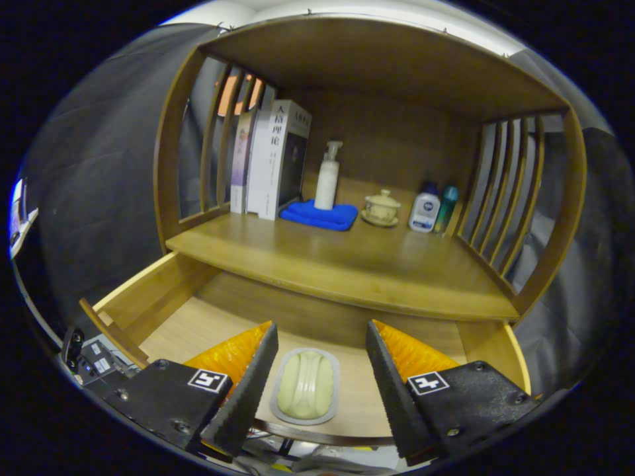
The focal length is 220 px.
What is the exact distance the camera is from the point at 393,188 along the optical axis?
0.49 metres

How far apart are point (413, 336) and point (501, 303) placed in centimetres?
15.5

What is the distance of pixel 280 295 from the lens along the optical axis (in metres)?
0.37

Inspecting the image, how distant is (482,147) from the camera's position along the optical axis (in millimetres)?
357

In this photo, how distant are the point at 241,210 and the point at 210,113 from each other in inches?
9.31

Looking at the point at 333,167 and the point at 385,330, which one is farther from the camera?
the point at 333,167

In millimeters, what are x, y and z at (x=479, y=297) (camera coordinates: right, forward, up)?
(223, 226, -91)

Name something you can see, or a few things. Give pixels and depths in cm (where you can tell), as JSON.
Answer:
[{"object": "pulled-out drawer", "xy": [164, 300], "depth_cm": 25.4}, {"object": "tabletop", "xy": [349, 261], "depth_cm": 29.5}, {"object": "grey oval soap dish", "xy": [276, 400]}]

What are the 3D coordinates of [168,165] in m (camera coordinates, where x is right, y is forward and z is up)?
(-0.210, 0.234, 0.119)

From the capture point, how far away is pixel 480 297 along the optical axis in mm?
225

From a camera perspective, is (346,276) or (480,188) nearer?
(346,276)

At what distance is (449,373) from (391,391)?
28 mm

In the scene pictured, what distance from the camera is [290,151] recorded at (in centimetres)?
39.4

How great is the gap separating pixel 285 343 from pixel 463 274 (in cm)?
29.7

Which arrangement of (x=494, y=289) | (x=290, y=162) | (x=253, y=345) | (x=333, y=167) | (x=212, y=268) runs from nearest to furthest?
(x=253, y=345), (x=494, y=289), (x=212, y=268), (x=290, y=162), (x=333, y=167)

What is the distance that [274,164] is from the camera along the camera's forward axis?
36.8 centimetres

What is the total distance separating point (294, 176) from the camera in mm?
466

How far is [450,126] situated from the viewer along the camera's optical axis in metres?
0.38
